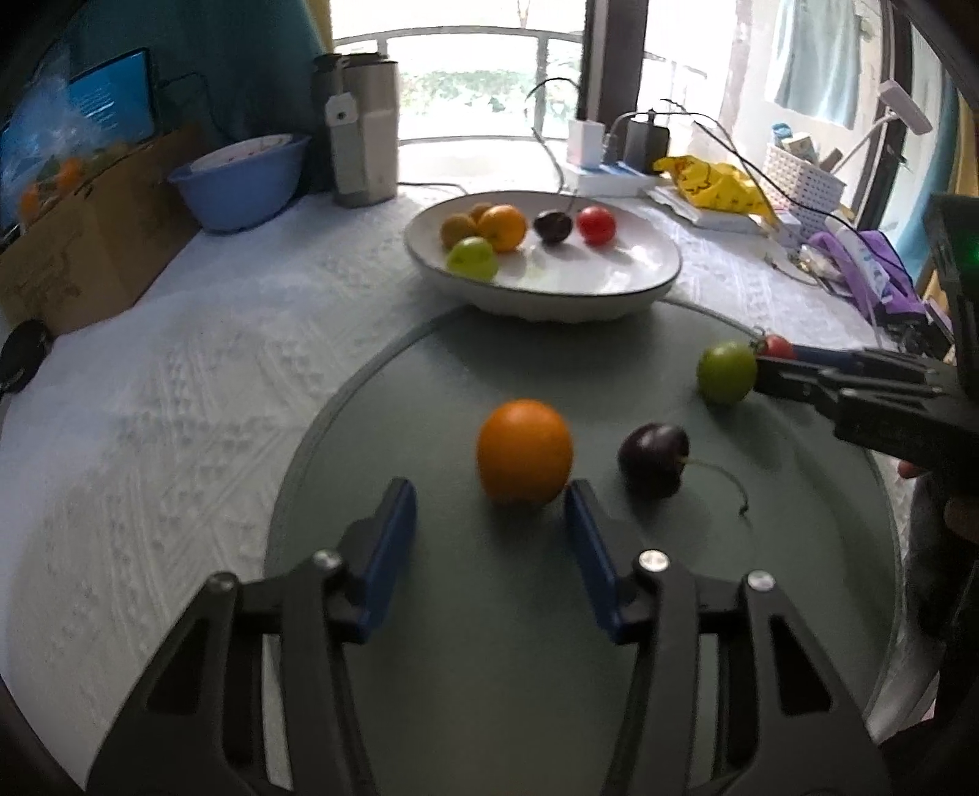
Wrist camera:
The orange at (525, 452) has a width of 1.2 in.
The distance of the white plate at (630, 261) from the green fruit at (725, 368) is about 4.9 in.
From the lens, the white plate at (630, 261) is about 9.4 in away.
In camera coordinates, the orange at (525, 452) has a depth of 4.4 in.
